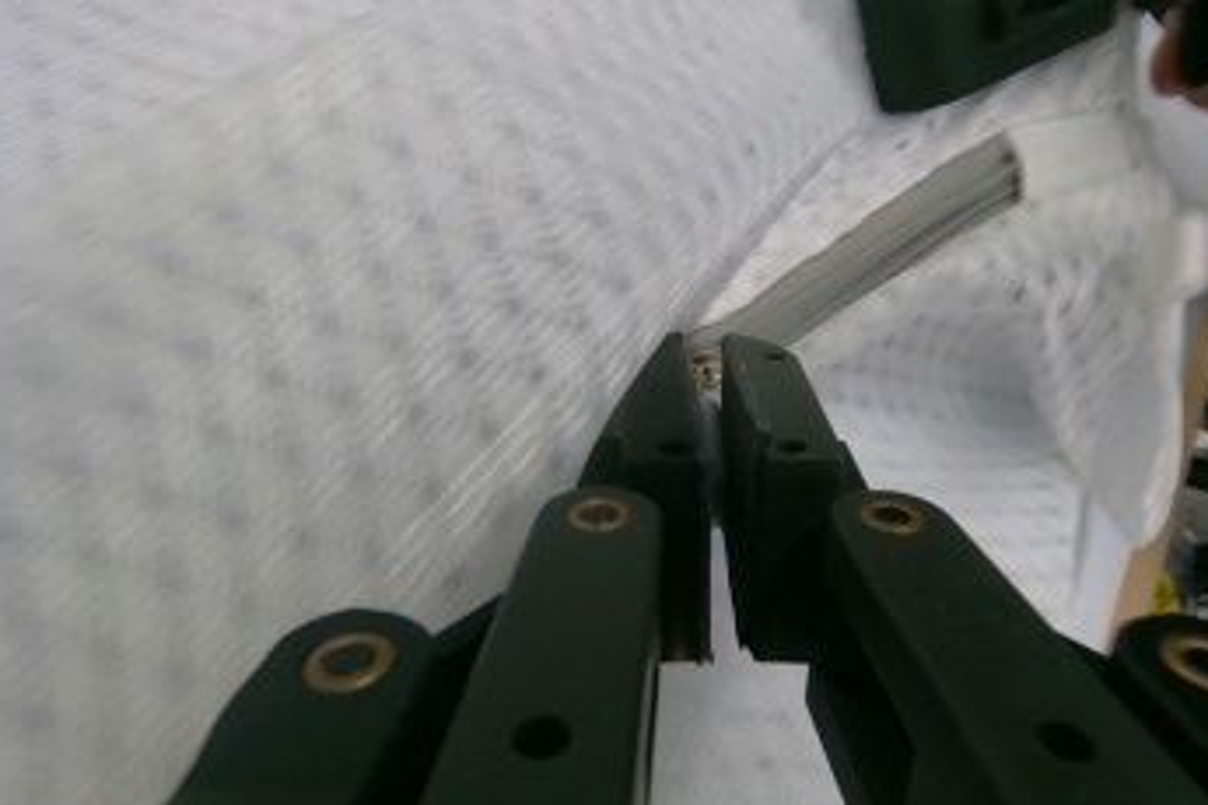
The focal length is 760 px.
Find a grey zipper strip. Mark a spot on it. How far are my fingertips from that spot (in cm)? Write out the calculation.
Where the fingertips would meet: at (719, 433), depth: about 11.2 cm
Grey zipper strip: at (887, 246), depth: about 14.9 cm
Forward = object depth - fingertip depth = 14.9 - 11.2 = 3.7 cm
Right of the fingertips: about 3.6 cm
Down from the fingertips: about -3.6 cm
Distance = sqrt(forward^2 + right^2 + down^2) = sqrt(3.7^2 + 3.6^2 + (-3.6)^2) = 6.3 cm
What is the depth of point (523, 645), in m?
0.06
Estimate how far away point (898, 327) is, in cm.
14.7
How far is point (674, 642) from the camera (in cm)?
9.0
